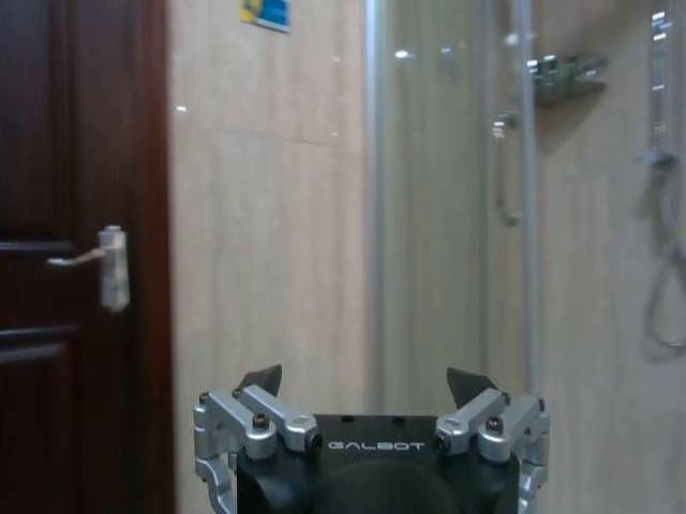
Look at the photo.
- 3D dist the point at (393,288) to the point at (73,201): 77 cm
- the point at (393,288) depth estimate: 95 cm
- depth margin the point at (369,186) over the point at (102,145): 20 cm
